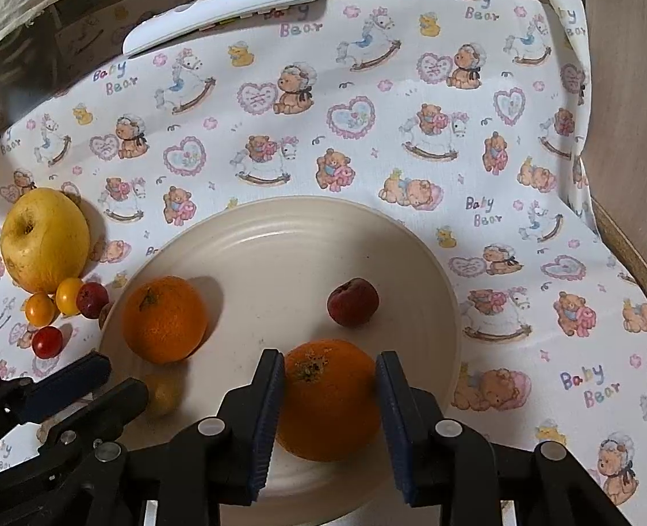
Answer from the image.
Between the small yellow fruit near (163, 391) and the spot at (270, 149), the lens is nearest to the small yellow fruit near (163, 391).
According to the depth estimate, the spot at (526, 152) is two hundred fifty-nine millimetres from the camera.
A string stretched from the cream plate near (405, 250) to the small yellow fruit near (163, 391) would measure one hundred fifty millimetres.
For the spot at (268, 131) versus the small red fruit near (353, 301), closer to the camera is the small red fruit near (353, 301).
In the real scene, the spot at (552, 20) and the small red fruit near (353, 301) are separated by two hundred sixty-five millimetres, point to point.
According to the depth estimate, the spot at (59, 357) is two hundred five millimetres from the camera.
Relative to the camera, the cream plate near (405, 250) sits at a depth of one hundred ninety millimetres.
